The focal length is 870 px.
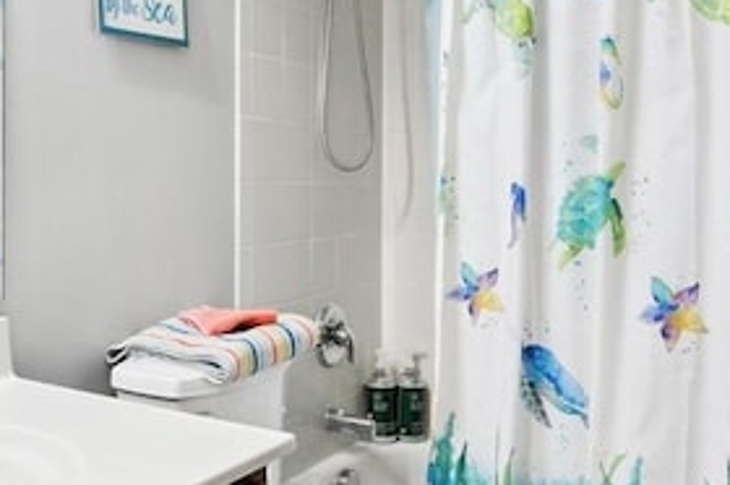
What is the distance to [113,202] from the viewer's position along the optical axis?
1523 mm

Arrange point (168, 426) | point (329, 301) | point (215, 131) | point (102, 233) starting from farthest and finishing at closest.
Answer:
point (329, 301) > point (215, 131) > point (102, 233) > point (168, 426)

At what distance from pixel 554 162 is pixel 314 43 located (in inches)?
26.8

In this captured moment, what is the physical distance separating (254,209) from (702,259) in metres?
0.88

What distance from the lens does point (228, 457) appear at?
97 cm

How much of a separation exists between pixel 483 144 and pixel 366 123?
64 cm

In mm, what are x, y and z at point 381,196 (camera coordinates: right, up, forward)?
(40, 135, 2585)

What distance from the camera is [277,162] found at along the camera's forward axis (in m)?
2.04

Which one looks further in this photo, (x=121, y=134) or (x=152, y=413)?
(x=121, y=134)

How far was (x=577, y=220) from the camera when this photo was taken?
6.10 feet

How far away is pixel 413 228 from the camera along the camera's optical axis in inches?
101

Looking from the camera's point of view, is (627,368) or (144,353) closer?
(144,353)

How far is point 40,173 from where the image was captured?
135cm

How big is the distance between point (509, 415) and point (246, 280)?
23.7 inches

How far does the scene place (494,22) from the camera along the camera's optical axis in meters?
1.88

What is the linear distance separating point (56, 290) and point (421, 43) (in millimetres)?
1445

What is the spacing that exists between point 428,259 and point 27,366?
1.41 meters

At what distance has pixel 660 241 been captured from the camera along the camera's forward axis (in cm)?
182

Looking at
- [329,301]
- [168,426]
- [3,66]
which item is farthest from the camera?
[329,301]

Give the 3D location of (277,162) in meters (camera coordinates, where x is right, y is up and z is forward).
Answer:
(-0.21, 0.19, 2.04)

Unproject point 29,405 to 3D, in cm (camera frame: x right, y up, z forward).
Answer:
(-45, -22, 114)

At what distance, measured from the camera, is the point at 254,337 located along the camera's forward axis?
148 centimetres

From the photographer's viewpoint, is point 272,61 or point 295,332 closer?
point 295,332
